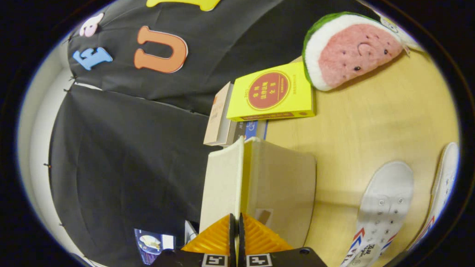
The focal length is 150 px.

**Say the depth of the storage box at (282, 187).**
roughly 0.18 metres

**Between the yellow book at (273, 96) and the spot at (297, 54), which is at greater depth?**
the spot at (297, 54)

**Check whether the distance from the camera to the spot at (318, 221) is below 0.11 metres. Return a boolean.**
false

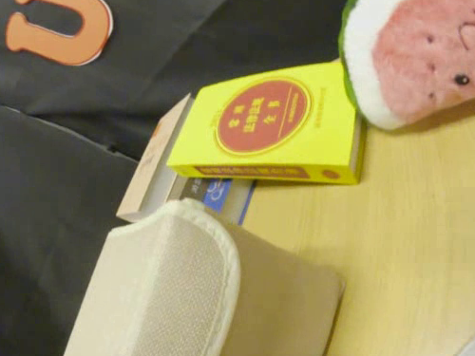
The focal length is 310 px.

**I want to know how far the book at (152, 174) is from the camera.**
roughly 0.49 metres

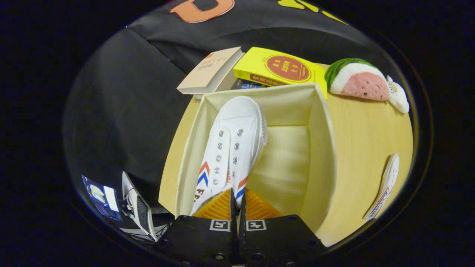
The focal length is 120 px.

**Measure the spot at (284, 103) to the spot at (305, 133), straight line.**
roughly 0.12 metres

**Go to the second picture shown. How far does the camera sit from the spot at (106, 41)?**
roughly 0.60 metres

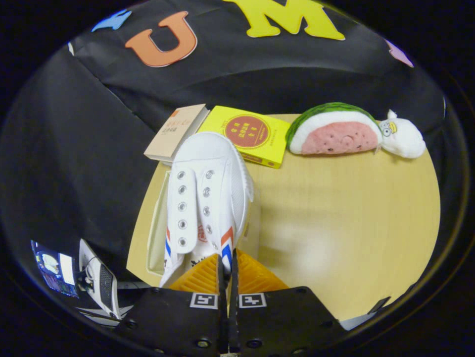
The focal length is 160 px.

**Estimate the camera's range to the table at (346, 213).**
roughly 0.23 metres

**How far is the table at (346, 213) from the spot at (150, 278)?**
roughly 0.46 metres

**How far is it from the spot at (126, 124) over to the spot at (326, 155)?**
roughly 0.88 metres

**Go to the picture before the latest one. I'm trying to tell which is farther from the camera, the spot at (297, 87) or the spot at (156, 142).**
the spot at (156, 142)

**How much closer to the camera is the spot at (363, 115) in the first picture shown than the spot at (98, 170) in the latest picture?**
0.35 metres

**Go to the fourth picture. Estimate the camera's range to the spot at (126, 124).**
roughly 0.63 metres

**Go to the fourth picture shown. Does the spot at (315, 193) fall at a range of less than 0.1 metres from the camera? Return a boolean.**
false

